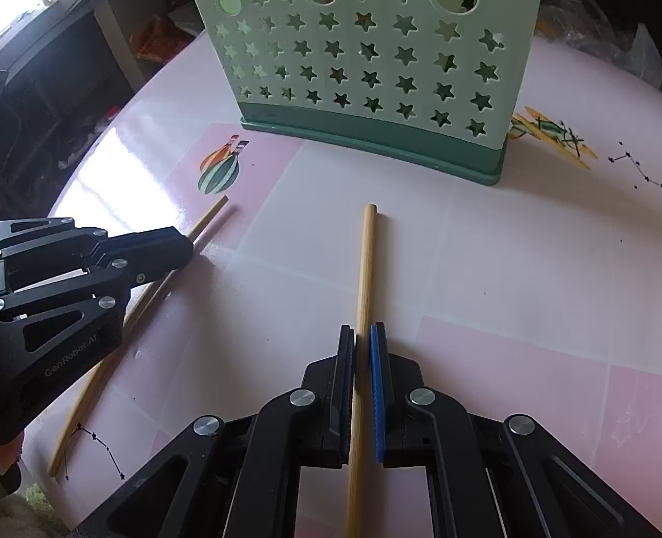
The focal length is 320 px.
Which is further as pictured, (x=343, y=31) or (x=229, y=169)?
(x=229, y=169)

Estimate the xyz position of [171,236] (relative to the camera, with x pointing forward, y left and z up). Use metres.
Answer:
(0.149, 0.084, 0.016)

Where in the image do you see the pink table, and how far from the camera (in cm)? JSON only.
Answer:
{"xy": [536, 257], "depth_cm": 12.9}

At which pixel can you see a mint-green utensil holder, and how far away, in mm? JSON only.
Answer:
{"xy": [358, 51], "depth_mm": 122}

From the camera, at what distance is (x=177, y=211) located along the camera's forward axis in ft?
0.608

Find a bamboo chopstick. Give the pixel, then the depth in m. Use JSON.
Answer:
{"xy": [209, 220], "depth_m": 0.172}

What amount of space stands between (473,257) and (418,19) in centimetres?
11.0

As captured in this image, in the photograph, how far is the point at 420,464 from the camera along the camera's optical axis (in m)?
0.066

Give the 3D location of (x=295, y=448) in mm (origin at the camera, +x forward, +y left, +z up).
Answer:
(67, 10, -43)

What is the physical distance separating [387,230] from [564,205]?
0.342 feet

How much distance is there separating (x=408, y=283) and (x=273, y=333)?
64mm

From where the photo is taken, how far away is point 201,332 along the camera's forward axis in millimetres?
144

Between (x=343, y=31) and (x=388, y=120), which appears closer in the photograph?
(x=343, y=31)

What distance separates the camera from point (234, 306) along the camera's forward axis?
0.147 m

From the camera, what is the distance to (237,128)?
213 millimetres

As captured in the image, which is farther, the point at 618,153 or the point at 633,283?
the point at 618,153

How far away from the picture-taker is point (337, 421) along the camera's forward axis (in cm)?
7.3

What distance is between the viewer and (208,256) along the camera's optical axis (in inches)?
6.45

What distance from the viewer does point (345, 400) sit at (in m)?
0.081

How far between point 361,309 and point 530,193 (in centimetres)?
11.4
